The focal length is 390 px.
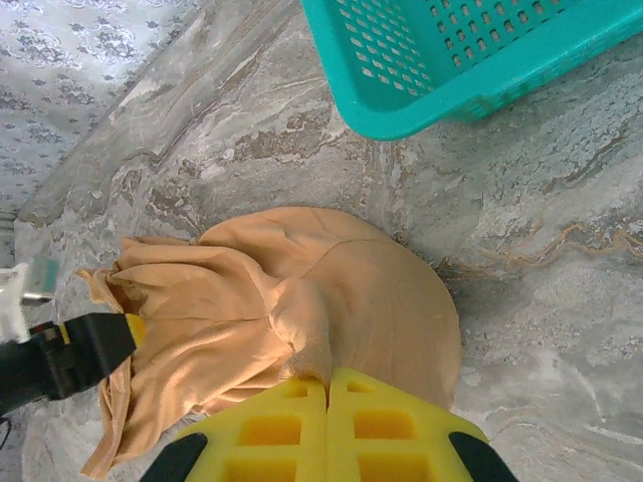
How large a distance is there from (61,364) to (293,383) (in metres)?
0.331

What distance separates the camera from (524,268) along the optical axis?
236mm

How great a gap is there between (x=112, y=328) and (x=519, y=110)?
377mm

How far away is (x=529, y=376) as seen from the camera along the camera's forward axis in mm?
229

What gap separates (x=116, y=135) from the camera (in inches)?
21.94

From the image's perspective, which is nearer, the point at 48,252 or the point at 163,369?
the point at 163,369

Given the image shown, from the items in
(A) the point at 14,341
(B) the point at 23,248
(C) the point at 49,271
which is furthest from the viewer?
(B) the point at 23,248

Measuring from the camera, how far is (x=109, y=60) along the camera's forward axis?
0.525 meters

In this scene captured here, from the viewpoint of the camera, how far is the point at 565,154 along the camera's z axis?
0.750ft

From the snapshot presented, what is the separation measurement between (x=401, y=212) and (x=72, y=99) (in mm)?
545

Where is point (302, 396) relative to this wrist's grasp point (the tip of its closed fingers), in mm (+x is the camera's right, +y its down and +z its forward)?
(-5, -4, -14)

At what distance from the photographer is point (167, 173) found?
1.546 ft

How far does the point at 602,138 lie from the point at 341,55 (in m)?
0.154

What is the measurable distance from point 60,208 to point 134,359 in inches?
14.74

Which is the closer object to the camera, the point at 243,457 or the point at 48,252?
the point at 243,457

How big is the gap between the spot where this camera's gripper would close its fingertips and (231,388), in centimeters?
27.1

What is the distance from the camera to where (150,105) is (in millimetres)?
509

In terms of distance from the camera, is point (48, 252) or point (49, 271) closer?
point (49, 271)

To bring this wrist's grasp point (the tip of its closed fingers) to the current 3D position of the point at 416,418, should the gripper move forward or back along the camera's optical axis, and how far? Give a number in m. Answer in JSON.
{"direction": "back", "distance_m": 0.025}

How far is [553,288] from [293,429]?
0.209 meters

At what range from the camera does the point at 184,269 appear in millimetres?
387

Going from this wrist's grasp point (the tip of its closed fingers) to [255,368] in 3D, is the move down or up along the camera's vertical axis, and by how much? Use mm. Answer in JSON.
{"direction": "down", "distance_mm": 69}

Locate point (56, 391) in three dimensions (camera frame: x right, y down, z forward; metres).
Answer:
(-0.220, 0.124, 0.322)

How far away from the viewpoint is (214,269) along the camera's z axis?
376 millimetres

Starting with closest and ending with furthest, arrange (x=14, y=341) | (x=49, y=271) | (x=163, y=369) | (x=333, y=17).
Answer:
1. (x=333, y=17)
2. (x=14, y=341)
3. (x=49, y=271)
4. (x=163, y=369)

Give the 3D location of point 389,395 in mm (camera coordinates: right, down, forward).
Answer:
(13, 30, 77)

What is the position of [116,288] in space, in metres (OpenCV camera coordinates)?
(-0.233, 0.053, 0.440)
